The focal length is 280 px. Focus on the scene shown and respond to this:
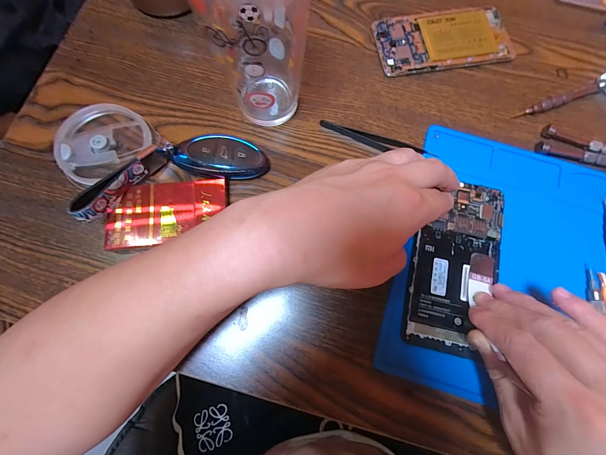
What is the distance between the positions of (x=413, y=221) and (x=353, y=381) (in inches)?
5.34

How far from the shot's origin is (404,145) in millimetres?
271

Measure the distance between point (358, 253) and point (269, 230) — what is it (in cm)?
5.4

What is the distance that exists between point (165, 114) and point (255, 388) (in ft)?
0.868

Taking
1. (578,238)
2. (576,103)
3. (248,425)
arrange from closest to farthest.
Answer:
(578,238), (576,103), (248,425)

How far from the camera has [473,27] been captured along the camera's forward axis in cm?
29.6

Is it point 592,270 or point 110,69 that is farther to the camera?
point 110,69

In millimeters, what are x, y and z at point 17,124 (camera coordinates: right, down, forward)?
(-273, -99, 268)

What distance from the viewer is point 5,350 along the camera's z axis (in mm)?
153

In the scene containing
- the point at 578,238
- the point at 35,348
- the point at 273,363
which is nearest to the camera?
the point at 35,348

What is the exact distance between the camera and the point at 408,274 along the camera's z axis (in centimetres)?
23.8

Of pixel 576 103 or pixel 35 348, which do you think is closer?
pixel 35 348

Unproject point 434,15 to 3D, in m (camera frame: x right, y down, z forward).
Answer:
(0.142, -0.229, 0.303)

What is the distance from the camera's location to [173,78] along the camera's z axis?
28.7 centimetres

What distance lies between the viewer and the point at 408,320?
0.228 m

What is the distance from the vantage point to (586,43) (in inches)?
12.06

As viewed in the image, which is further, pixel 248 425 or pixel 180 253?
pixel 248 425

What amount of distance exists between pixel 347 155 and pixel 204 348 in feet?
0.695

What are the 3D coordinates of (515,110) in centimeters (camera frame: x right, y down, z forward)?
(21.5, -11.8, 28.3)

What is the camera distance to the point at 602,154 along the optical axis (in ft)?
0.870

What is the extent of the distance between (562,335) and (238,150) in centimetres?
26.3

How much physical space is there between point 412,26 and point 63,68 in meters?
0.364

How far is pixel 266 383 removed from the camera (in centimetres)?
22.1
